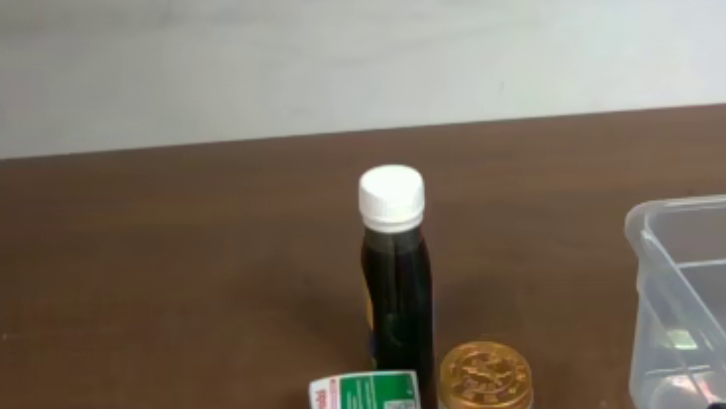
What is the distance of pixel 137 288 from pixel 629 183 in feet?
1.23

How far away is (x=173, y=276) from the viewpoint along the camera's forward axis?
440 millimetres

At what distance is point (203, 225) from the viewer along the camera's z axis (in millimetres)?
499

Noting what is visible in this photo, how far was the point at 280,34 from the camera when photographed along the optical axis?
58.5cm

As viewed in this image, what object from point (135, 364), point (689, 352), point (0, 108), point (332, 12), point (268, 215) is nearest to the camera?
point (689, 352)

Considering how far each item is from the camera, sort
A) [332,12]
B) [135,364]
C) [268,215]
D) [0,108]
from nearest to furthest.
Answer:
[135,364] < [268,215] < [332,12] < [0,108]

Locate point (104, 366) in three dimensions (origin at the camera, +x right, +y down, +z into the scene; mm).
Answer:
(-146, 91, 367)

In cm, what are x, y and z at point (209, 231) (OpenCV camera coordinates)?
(-11.5, 2.0, 48.9)

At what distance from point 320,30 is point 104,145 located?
0.788ft

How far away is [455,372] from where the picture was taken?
271 mm

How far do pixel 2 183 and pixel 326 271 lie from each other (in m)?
0.35

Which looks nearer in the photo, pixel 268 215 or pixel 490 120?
pixel 268 215

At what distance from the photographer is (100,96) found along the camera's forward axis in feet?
2.00

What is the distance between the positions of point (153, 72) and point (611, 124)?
431 millimetres

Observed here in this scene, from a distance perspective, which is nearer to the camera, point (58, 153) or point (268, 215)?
point (268, 215)

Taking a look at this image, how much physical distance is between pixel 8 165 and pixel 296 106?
28.3 centimetres

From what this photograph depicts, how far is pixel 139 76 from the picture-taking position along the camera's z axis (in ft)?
1.97

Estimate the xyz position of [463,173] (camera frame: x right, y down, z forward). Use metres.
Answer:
(0.084, -0.026, 0.538)

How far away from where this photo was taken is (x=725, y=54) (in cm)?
60.2

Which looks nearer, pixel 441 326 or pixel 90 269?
pixel 441 326

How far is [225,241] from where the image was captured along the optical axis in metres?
0.48

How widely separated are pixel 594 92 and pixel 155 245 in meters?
0.42

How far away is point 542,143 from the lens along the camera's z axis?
0.58 m
